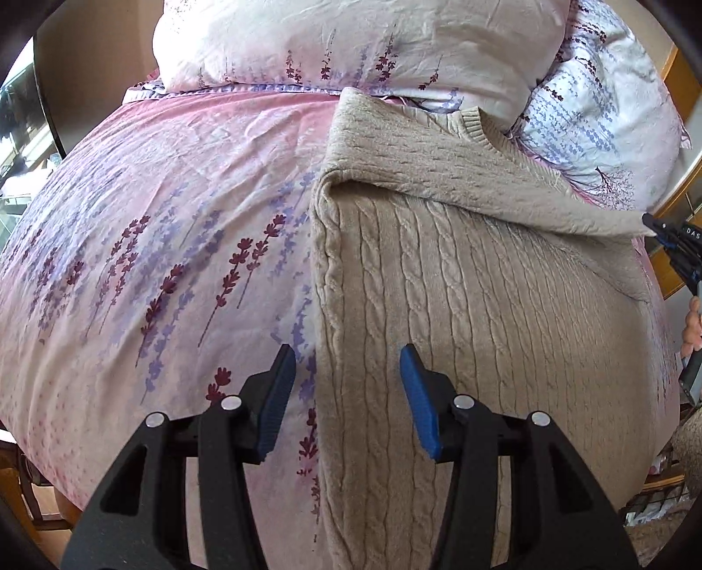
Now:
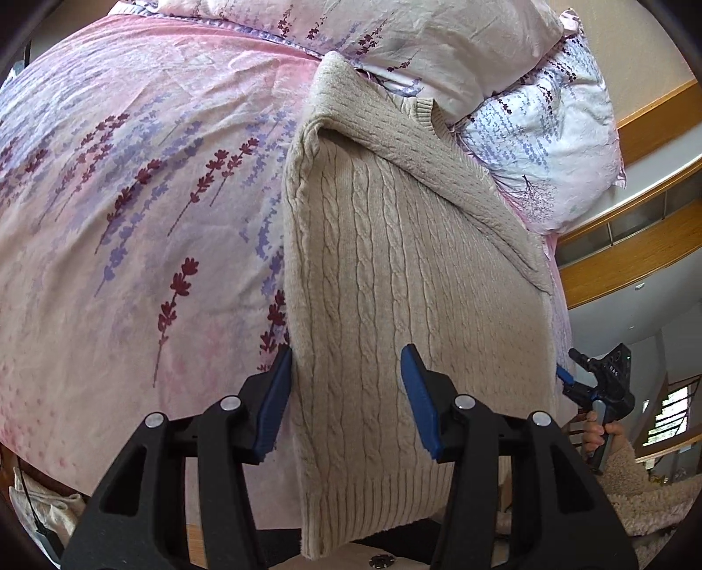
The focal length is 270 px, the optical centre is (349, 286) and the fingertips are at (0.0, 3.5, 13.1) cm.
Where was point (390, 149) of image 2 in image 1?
[424, 184]
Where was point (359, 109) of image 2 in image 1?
[381, 146]
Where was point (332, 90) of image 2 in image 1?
[344, 134]
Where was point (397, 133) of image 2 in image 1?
[431, 163]
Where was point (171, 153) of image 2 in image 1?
[192, 254]
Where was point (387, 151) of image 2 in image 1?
[421, 188]
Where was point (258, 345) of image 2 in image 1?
[298, 451]
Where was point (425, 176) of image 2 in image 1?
[480, 203]
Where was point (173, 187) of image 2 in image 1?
[198, 293]
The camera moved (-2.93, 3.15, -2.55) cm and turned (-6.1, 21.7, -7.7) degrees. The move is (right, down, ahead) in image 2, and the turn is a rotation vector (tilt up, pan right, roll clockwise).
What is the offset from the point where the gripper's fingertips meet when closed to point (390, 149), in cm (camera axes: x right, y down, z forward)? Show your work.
Match in image 1: (424, 184)
Lens distortion: too large to triangulate
Estimated depth ~ 21.8 cm
Right of the camera ~ 3.7 cm
Down from the camera ~ -12.3 cm
Offset = (right, down, depth) - fingertips = (3.7, -12.3, 21.8) - (0.0, 3.5, 13.1) = (3.7, -15.8, 8.7) cm
Would closing now pinch that exact spot? no
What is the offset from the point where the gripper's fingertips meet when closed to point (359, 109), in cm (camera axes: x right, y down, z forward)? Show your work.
Match in image 1: (381, 146)
Lens distortion: too large to triangulate
Estimated depth ~ 21.8 cm
Right of the camera ~ 1.0 cm
Down from the camera ~ -16.9 cm
Offset = (right, down, depth) - fingertips = (1.0, -16.9, 21.8) - (0.0, 3.5, 13.1) = (1.0, -20.4, 8.7) cm
Would closing now pinch that exact spot? no
